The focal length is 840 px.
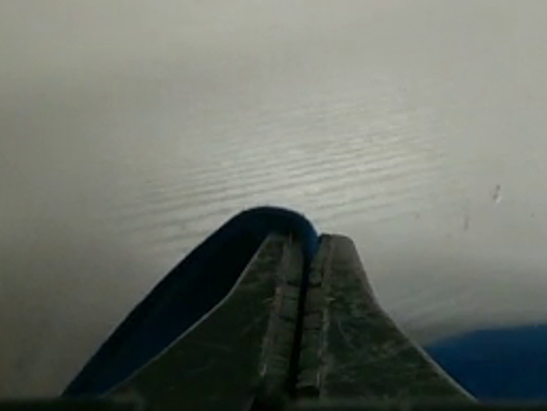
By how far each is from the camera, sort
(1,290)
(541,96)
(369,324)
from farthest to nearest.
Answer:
1. (541,96)
2. (1,290)
3. (369,324)

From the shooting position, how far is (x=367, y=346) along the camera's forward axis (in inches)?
3.58

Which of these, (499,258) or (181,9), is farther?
(499,258)

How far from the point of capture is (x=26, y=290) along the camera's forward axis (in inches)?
10.65

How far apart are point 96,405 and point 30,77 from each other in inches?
9.87

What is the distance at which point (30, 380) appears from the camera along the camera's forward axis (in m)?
0.269

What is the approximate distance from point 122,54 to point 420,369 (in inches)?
8.59

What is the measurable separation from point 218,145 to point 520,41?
0.133m

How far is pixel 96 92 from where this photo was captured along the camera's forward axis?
0.914 ft

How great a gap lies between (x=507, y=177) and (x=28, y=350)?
0.186 meters

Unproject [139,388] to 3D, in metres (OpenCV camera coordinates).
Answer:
(-0.013, 0.017, 0.081)

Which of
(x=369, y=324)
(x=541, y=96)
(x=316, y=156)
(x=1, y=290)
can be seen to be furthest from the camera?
(x=541, y=96)

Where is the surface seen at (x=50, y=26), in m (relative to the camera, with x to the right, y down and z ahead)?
(-0.072, -0.058, 0.274)

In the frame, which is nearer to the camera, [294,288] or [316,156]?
[294,288]

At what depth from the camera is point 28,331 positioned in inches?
10.64

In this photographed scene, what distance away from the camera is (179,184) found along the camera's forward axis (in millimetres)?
286

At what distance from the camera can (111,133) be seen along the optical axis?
0.918 ft

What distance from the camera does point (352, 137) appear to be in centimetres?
30.5

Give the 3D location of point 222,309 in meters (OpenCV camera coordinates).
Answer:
(-0.006, 0.013, 0.105)

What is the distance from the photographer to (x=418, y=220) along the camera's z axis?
31.2cm

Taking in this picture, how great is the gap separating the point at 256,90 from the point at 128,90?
44mm

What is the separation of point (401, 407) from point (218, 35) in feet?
0.876

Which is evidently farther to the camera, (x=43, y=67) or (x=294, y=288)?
(x=43, y=67)
